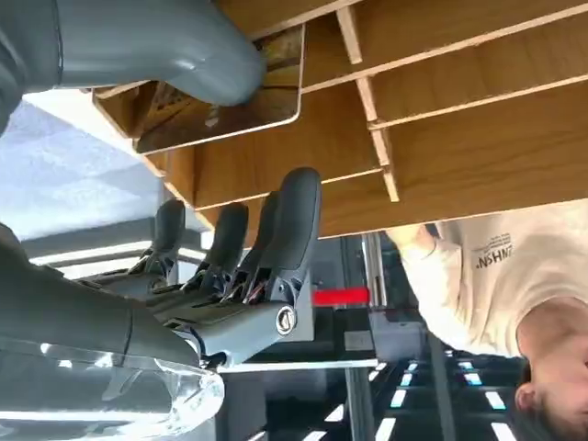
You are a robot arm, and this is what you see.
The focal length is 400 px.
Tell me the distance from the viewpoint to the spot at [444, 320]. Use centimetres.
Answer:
Around 79.8 cm.
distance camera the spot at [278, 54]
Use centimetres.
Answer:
I'd estimate 12.0 cm.
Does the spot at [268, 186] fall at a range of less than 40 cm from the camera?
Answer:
yes
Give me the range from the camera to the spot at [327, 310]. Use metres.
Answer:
Its depth is about 1.120 m.
